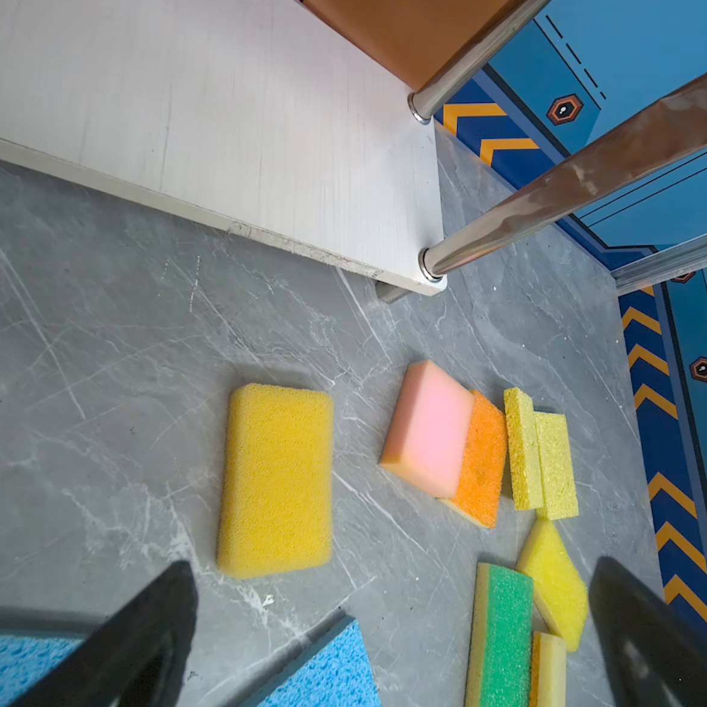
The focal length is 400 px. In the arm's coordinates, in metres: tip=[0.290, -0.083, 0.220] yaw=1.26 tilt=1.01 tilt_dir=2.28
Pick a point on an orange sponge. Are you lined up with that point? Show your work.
Orange sponge: pixel (483, 462)
Going straight down, the gripper lands at: (165, 539)
Error right in the image ≈ 0.280 m
Error up in the image ≈ 0.055 m
Image right, in the arm's axes = (cos(yaw), sin(yaw)) = (cos(1.26), sin(1.26)) = (0.306, 0.952)
Image up, in the arm's axes = (-sin(yaw), cos(yaw)) = (-0.952, 0.306)
Move = error right × image right + error up × image up = 0.280 × (0.306, 0.952) + 0.055 × (-0.952, 0.306) = (0.033, 0.283) m
New position = tip + move = (0.290, -0.083) + (0.033, 0.283) = (0.323, 0.200) m
Length of the move = √(0.033² + 0.283²) = 0.285 m
Lined up (within 0.02 m)? 0.285 ≥ 0.02, so no
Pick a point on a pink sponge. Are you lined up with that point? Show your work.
Pink sponge: pixel (423, 452)
Going straight down, the gripper lands at: (165, 539)
Error right in the image ≈ 0.184 m
Error up in the image ≈ 0.057 m
Image right, in the arm's axes = (cos(yaw), sin(yaw)) = (cos(1.26), sin(1.26)) = (0.306, 0.952)
Image up, in the arm's axes = (-sin(yaw), cos(yaw)) = (-0.952, 0.306)
Move = error right × image right + error up × image up = 0.184 × (0.306, 0.952) + 0.057 × (-0.952, 0.306) = (0.002, 0.193) m
New position = tip + move = (0.290, -0.083) + (0.002, 0.193) = (0.292, 0.110) m
Length of the move = √(0.002² + 0.193²) = 0.193 m
Lined up (within 0.02 m)? 0.193 ≥ 0.02, so no
